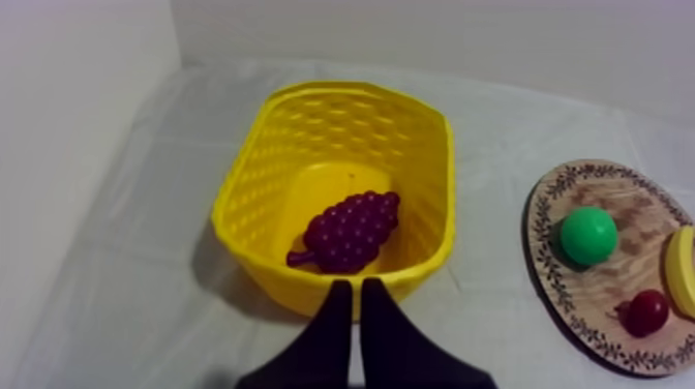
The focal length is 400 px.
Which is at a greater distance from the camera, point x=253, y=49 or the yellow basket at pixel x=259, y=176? point x=253, y=49
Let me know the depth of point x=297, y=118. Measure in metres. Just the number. 0.425
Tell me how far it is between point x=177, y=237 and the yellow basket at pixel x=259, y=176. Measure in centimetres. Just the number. 12.5
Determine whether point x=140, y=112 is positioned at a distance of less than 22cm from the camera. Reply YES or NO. NO
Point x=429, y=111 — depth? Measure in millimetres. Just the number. 394
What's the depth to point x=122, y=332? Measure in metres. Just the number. 0.338
